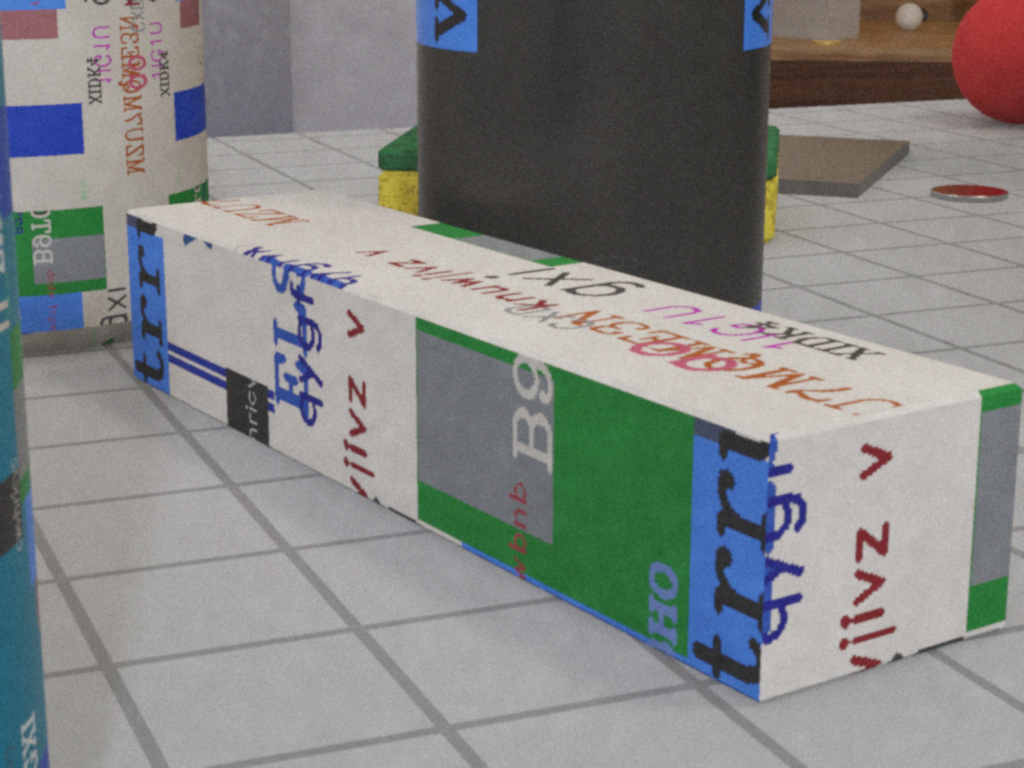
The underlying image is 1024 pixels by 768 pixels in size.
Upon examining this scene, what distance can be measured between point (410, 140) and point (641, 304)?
27.6 cm

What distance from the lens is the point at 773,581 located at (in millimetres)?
240

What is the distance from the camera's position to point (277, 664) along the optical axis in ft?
0.841

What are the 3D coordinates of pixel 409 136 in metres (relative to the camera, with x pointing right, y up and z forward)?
(-0.031, 0.074, 0.578)

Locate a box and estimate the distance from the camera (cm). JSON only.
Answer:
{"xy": [597, 430], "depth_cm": 26.4}

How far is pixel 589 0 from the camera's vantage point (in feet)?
1.202

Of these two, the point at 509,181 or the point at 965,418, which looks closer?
the point at 965,418

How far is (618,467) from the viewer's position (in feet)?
0.857

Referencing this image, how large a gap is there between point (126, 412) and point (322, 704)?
0.144 meters

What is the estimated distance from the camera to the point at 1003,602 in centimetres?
26.7

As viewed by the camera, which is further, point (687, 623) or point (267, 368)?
point (267, 368)

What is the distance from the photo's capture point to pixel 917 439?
0.249 m

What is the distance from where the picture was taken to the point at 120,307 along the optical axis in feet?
1.381

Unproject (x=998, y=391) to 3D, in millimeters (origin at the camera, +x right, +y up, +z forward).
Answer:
(65, -1, 257)

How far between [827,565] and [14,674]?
0.378 ft

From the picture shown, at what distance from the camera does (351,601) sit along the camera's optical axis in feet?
0.913

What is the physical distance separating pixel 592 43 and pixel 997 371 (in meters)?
0.113

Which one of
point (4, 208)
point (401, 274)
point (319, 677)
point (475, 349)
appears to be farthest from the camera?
point (401, 274)
